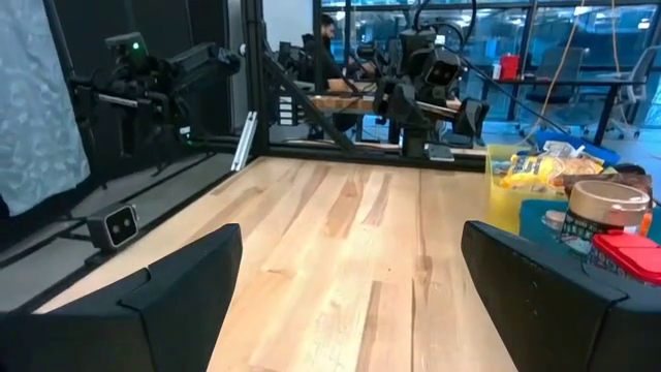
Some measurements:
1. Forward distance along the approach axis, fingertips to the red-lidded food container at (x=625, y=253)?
5.6 in
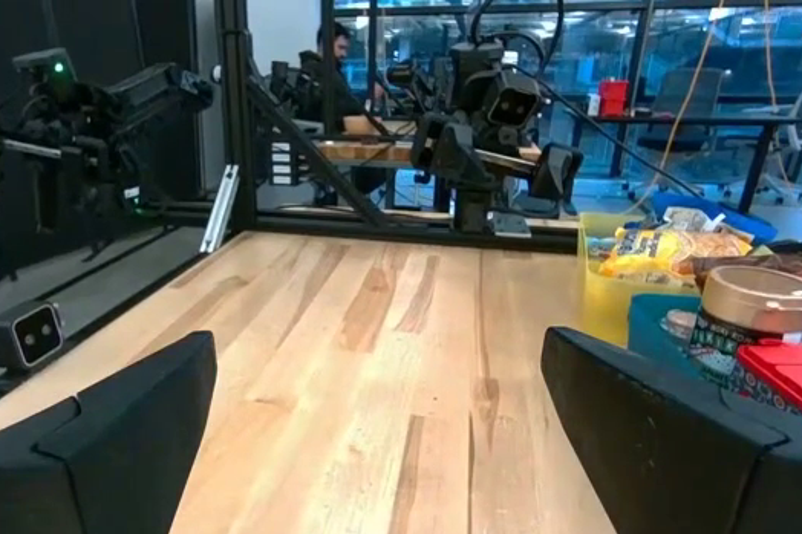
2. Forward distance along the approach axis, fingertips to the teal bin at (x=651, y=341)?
9.2 in
